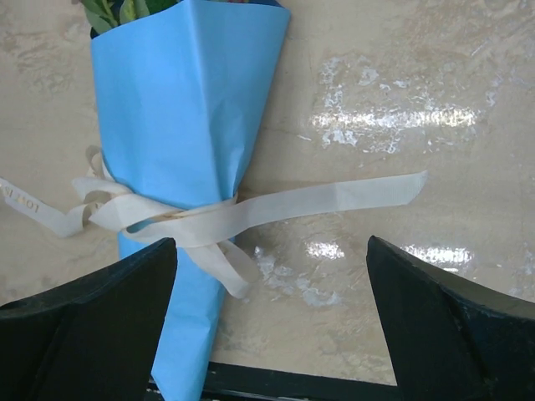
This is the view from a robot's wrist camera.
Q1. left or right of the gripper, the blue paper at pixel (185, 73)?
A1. Left.

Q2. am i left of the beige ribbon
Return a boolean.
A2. False

